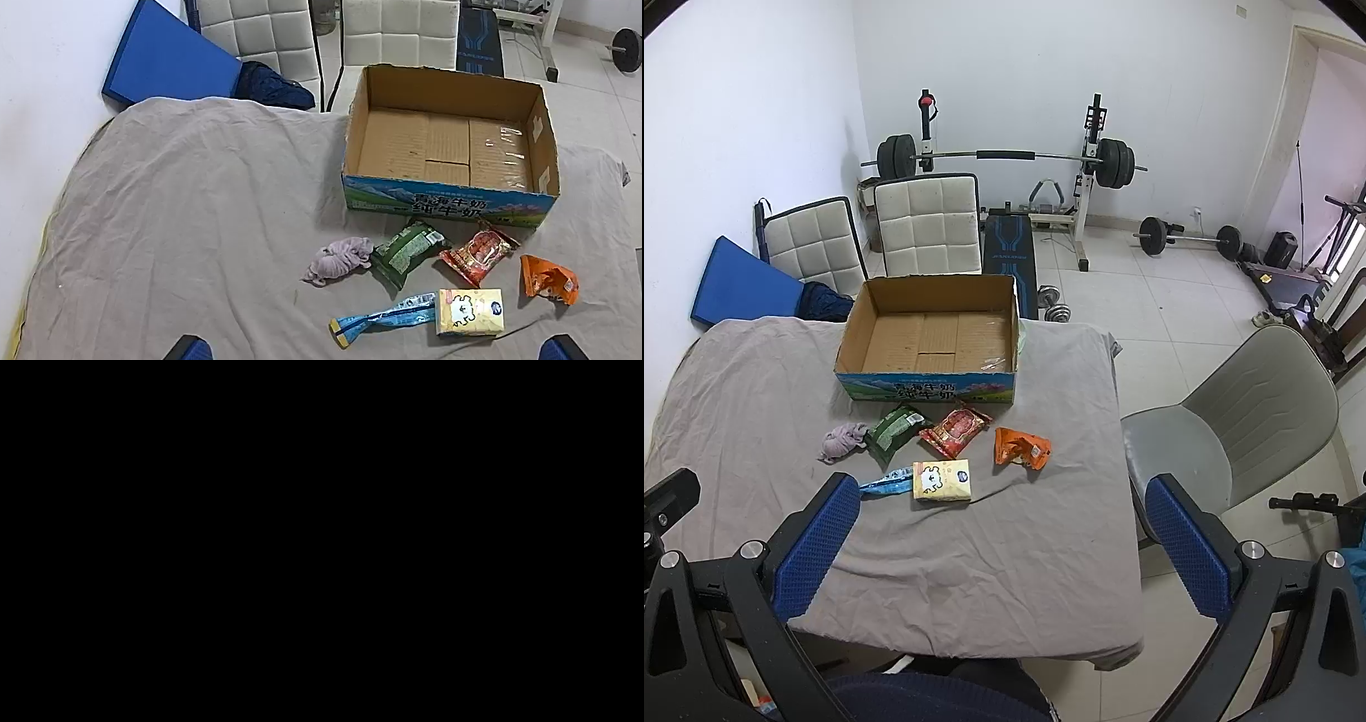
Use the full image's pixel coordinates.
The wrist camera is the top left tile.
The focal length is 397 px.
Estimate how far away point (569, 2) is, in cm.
205.0
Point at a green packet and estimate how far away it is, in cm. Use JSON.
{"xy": [408, 249], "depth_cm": 59.8}
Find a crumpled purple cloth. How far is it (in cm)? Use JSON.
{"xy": [337, 259], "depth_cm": 59.5}
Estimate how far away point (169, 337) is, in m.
0.555
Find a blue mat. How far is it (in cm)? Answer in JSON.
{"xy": [160, 56], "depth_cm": 87.7}
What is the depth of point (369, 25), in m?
1.225
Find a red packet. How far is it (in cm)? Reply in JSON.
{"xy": [479, 256], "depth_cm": 60.8}
